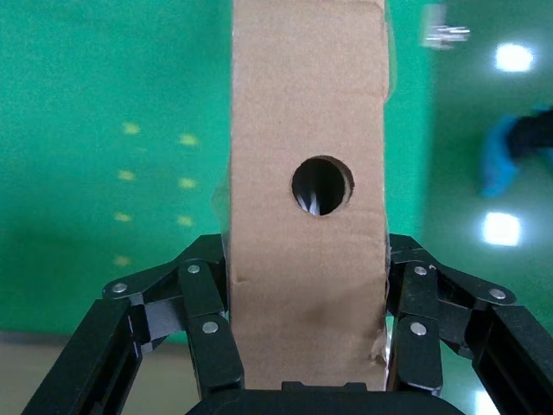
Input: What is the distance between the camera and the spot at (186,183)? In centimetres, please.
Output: 48.0 centimetres
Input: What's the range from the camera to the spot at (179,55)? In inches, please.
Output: 19.5 inches
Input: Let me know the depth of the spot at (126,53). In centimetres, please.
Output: 48.3 centimetres
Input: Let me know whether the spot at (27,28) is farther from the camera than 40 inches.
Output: no
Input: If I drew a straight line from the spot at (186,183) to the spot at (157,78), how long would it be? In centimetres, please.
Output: 14.1 centimetres
